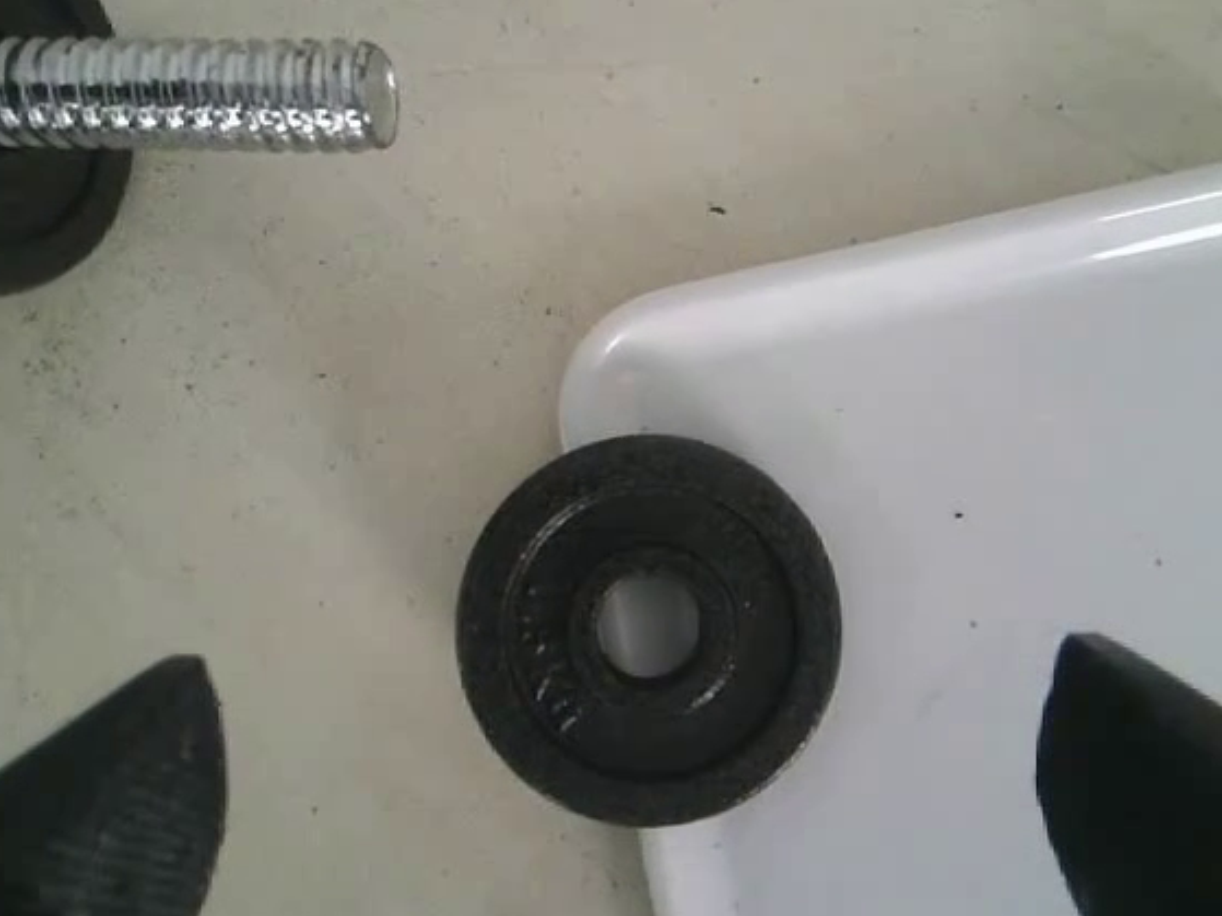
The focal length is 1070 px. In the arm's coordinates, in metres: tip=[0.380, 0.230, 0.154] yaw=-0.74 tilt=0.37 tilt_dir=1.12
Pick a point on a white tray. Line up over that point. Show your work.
White tray: at (1043, 423)
Spot straight below the gripper: (681, 569)
Error right in the image ≈ 0.087 m
Error up in the image ≈ 0.036 m
Image right, in the arm's axes = (cos(yaw), sin(yaw)) = (cos(-0.74), sin(-0.74)) = (0.738, -0.674)
Image up, in the arm's axes = (-sin(yaw), cos(yaw)) = (0.674, 0.738)
Move = error right × image right + error up × image up = 0.087 × (0.738, -0.674) + 0.036 × (0.674, 0.738) = (0.088, -0.032) m
Target = tip + move = (0.380, 0.230) + (0.088, -0.032) = (0.468, 0.198) m
Length of the move = √(0.088² + (-0.032)²) = 0.094 m
Already lined up (within 0.02 m)? 0.094 ≥ 0.02, so no
